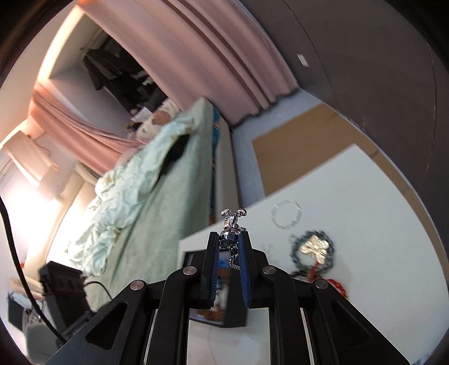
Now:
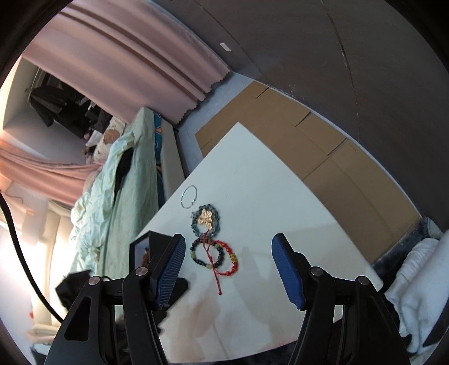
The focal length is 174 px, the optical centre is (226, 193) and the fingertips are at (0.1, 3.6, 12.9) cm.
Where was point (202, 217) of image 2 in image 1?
[310, 246]
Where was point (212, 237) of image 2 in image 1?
[321, 273]
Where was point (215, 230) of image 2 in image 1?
[329, 266]
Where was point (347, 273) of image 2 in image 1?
out of view
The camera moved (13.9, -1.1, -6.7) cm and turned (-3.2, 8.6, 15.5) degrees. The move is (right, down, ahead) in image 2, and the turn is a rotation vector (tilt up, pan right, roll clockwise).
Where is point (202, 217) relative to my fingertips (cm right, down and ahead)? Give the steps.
Same point in image 1: (310, 246)
Lens distortion: too large to triangulate
Estimated depth ≈ 30.2 cm
Right of the camera ≈ -4.3 cm
Down from the camera ≈ 4.3 cm
From the fingertips = (right, down, depth) − fingertips = (-4.3, 4.3, 30.2) − (0.1, 3.6, 12.9) = (-4.4, 0.7, 17.3) cm
Would closing now pinch that exact spot? no
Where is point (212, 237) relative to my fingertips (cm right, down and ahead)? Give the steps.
Same point in image 1: (321, 273)
Lens distortion: too large to triangulate
Estimated depth ≈ 27.4 cm
Right of the camera ≈ -2.4 cm
Down from the camera ≈ 7.1 cm
From the fingertips = (right, down, depth) − fingertips = (-2.4, 7.1, 27.4) − (0.1, 3.6, 12.9) = (-2.5, 3.5, 14.5) cm
Would closing now pinch that exact spot? no
